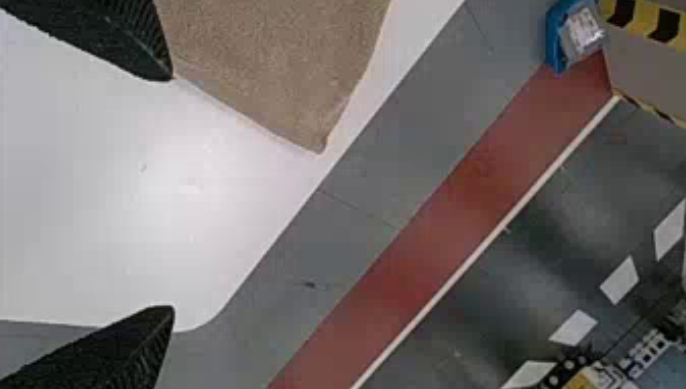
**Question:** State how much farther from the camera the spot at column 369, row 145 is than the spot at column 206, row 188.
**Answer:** Around 1.31 m, I think.

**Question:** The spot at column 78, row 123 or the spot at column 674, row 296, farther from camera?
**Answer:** The spot at column 674, row 296 is further.

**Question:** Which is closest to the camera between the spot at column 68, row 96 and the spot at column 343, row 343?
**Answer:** Looks like the spot at column 68, row 96.

